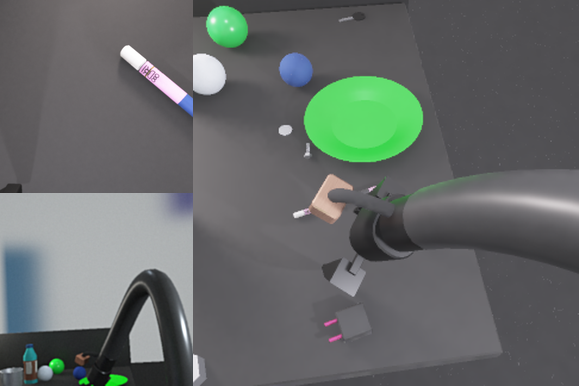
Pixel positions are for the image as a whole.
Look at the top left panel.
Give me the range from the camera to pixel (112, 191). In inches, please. 5.2 inches
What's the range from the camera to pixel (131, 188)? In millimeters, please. 133 millimeters
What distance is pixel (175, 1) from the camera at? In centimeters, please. 18.4 centimeters
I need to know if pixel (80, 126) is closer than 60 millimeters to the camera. no
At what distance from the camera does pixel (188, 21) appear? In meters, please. 0.178 meters
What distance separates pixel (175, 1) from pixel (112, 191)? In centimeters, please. 12.9 centimeters
